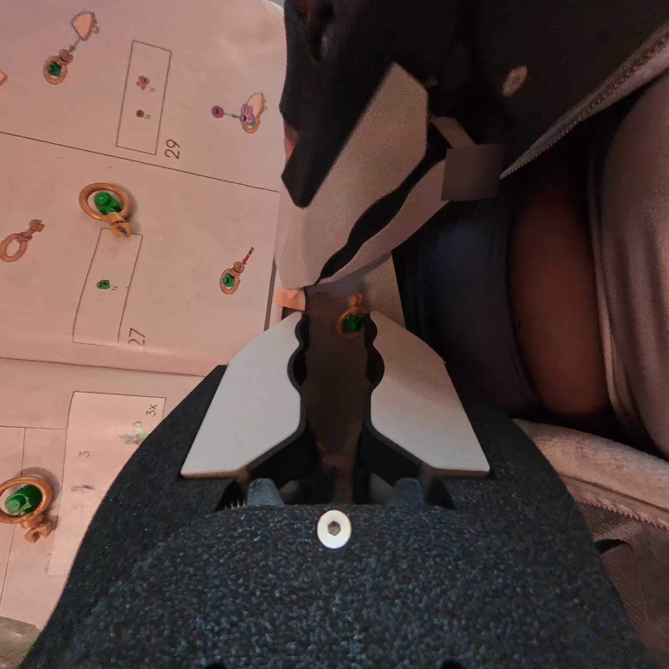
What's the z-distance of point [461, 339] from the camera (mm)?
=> ~249 mm
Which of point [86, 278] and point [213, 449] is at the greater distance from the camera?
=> point [86, 278]
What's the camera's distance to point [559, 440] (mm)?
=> ~193 mm
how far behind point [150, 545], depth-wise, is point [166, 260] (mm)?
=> ~87 mm
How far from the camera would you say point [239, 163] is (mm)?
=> ~148 mm
